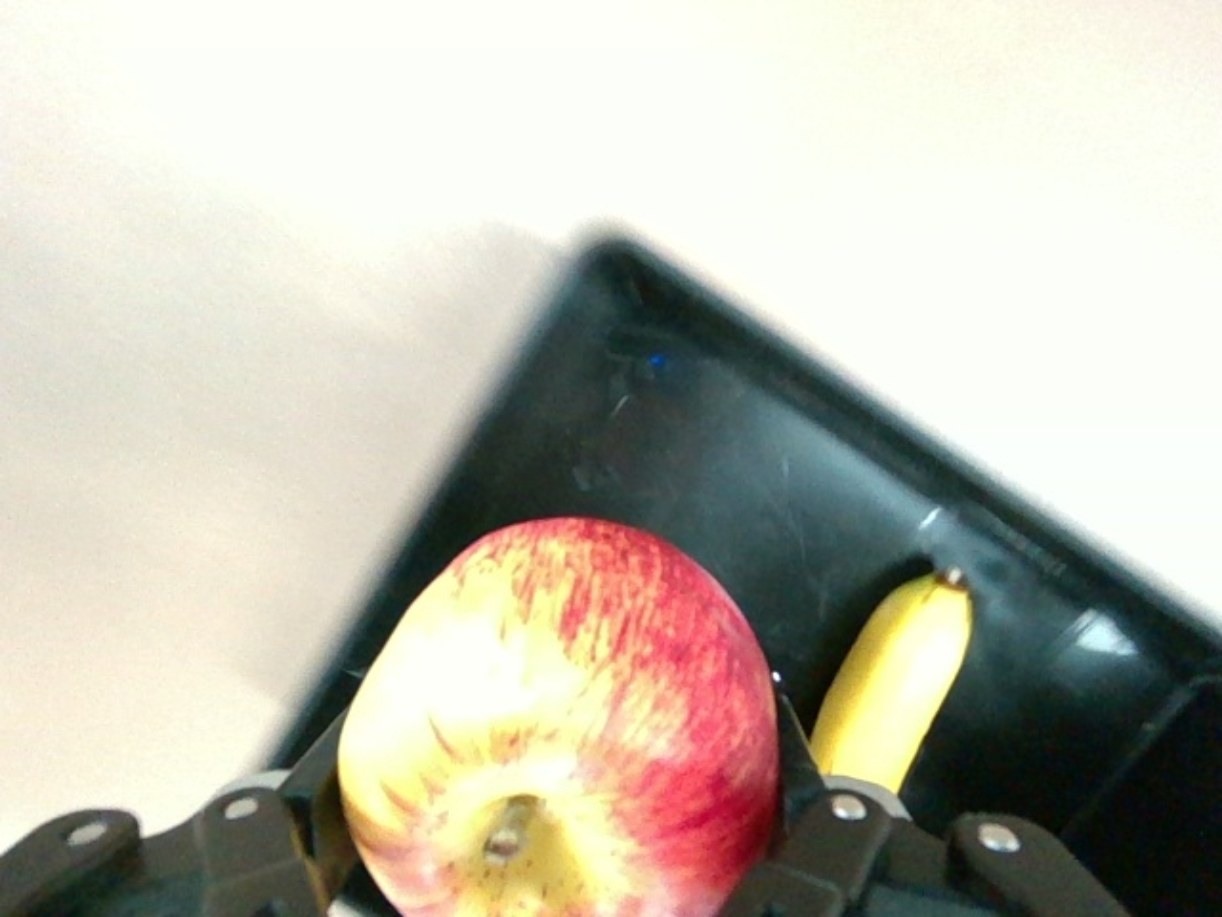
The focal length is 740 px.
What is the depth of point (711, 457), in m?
0.316
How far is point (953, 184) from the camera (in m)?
0.291
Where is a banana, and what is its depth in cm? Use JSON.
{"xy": [892, 682], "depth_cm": 28.8}
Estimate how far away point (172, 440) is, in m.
0.336
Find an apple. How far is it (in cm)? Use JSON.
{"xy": [558, 740], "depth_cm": 10.6}
